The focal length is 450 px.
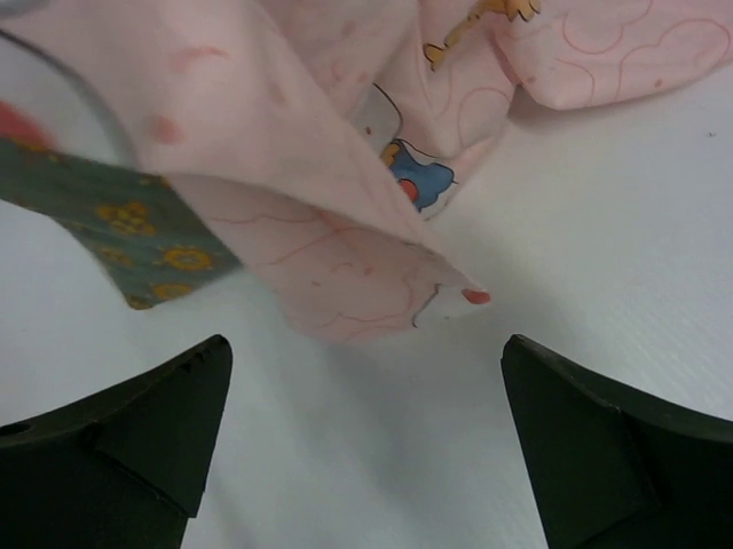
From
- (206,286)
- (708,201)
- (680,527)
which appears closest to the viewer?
(680,527)

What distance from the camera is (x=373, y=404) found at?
24.8 centimetres

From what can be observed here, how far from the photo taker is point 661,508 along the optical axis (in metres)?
0.069

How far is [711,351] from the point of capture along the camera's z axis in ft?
0.677

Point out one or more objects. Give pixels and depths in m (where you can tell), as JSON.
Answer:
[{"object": "pillow", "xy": [115, 223], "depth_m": 0.211}, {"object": "pillowcase", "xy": [344, 217]}]

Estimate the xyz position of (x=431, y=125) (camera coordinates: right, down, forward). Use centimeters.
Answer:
(2.8, -7.3, 21.5)

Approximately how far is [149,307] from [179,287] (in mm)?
39

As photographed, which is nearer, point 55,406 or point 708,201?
point 708,201

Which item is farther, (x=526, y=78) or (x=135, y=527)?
(x=526, y=78)

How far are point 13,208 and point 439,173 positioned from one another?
36.4cm

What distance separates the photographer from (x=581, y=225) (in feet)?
0.770

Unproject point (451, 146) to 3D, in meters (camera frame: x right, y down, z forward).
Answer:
(0.040, -0.066, 0.228)

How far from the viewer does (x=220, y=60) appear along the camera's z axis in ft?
0.224

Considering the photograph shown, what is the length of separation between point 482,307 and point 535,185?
0.073m

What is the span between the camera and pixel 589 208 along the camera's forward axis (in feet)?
0.772

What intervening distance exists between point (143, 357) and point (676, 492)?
0.309 meters

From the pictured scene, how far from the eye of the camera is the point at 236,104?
0.069 meters

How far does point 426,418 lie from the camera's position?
238mm
